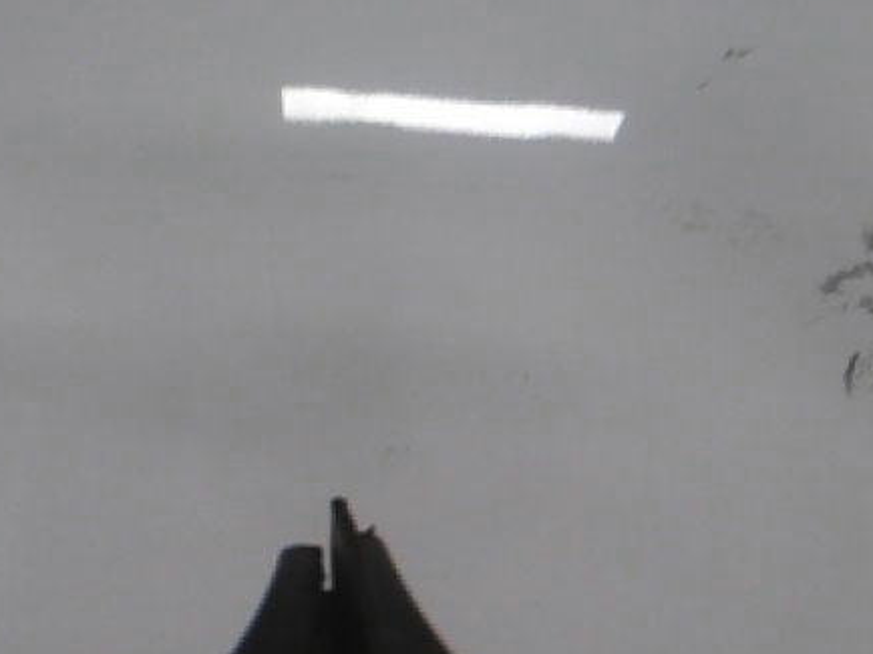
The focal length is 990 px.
What's the remaining forward stroke to the whiteboard located at (83, 389)? (in cm)

23.5

For alignment with the whiteboard located at (83, 389), what lateral step should the arm take? (in cm) Use signs: + is right.

-9.1

